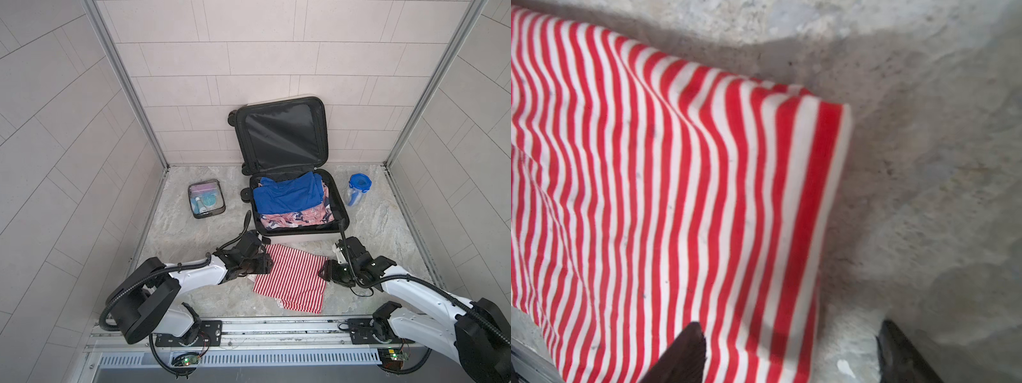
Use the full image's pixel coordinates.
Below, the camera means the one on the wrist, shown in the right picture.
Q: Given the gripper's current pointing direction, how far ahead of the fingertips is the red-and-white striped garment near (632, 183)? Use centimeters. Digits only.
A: 5.1
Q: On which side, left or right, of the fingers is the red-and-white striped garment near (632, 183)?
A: left
